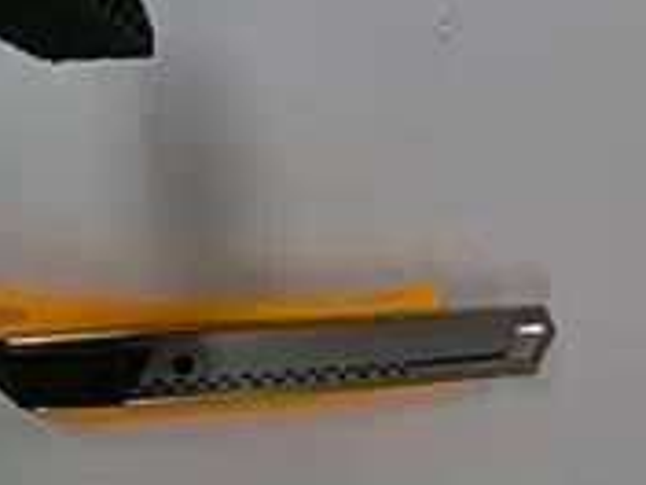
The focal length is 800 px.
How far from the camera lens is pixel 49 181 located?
0.23m

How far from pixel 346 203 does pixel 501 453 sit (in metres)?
0.09

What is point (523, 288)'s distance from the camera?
0.23 m

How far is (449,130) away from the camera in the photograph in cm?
22.7

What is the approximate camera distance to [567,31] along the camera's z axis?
0.23 meters

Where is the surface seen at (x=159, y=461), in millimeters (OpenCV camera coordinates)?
(-45, 61, 229)

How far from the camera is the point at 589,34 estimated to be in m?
0.23

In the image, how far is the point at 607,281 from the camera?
0.753 ft

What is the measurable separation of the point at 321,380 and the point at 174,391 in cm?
3.7

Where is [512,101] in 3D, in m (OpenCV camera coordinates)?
(0.055, -0.041, 0.227)

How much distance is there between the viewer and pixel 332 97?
22.6 cm

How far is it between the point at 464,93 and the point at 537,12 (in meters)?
0.03

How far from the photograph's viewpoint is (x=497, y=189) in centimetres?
22.8

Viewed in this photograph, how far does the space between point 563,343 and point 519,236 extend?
3.5 centimetres

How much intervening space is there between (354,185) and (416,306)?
39mm

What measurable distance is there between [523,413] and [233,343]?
88mm

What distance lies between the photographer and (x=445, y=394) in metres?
0.23

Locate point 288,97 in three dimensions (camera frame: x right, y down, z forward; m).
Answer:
(-0.009, -0.040, 0.226)
